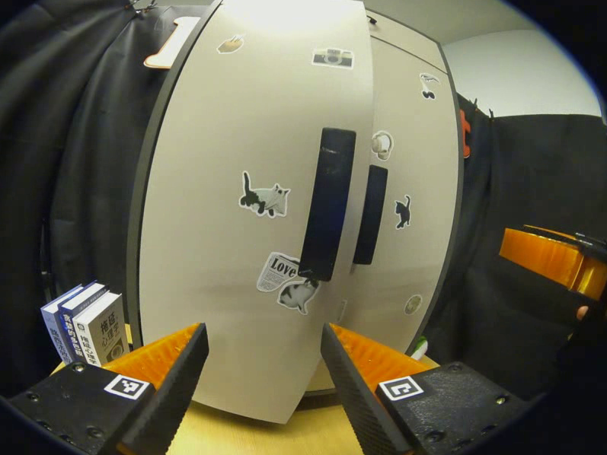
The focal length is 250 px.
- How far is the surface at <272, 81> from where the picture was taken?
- ~22.6 cm
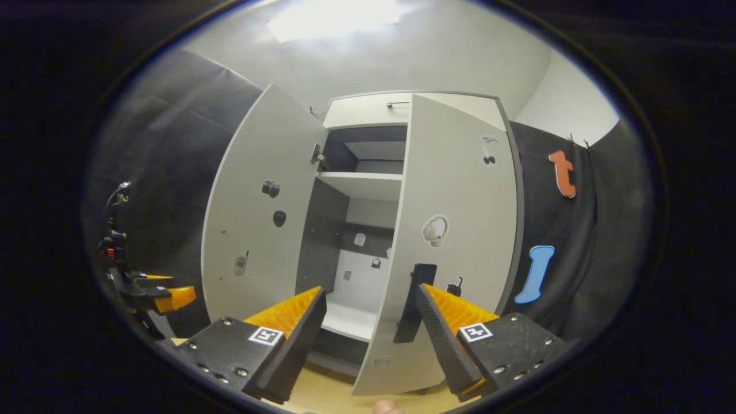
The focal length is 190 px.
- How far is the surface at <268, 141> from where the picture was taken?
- ~30.0 cm
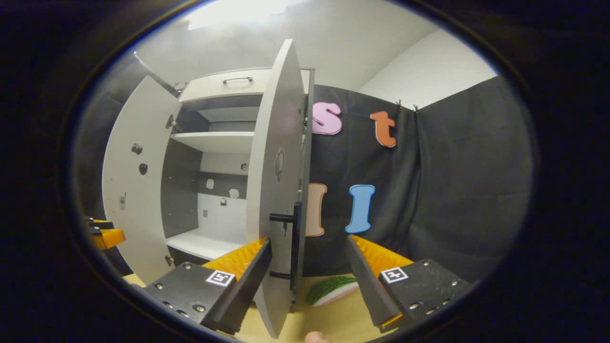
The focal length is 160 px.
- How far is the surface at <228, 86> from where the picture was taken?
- ~42.5 cm
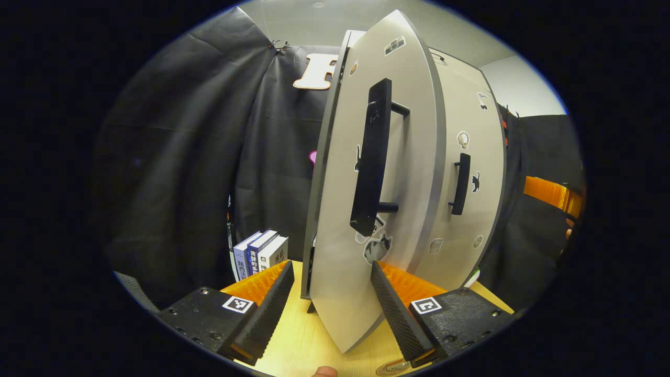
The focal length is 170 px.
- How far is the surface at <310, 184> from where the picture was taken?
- ~68.4 cm
